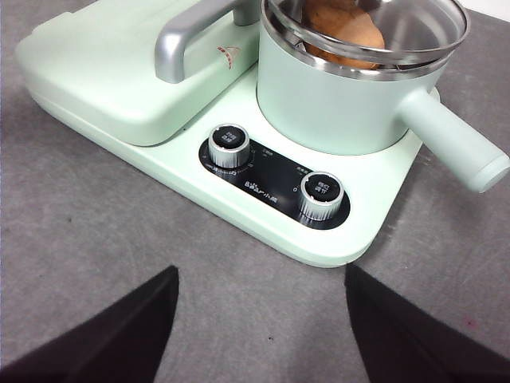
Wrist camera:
<question>Someone who gets it right says the lid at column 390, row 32 is on which side of the gripper in the camera view, left or right?</question>
<answer>right</answer>
<question>To get the orange-brown wrinkled potato out of the picture by the shortest sideways route, do I slide it left or right?</question>
<answer>right</answer>
